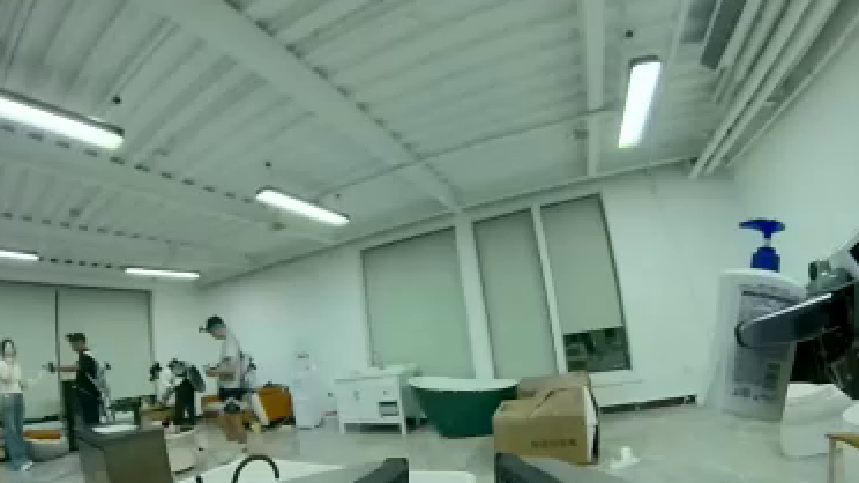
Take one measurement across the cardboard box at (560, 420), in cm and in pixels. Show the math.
Physical size: about 82.3 cm
Edges: (493, 420), (599, 420)
Size in pixels = 599 - 493 = 106 px
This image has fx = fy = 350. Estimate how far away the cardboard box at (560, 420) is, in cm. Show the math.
Depth = focal length * physical size / size in pixels = 350 * 82.3 / 106 = 271.7 cm
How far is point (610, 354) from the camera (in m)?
3.875
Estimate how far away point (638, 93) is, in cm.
201.4
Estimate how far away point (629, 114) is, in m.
2.277
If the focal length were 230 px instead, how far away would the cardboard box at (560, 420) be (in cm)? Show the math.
Depth = focal length * physical size / size in pixels = 230 * 82.3 / 106 = 178.6 cm
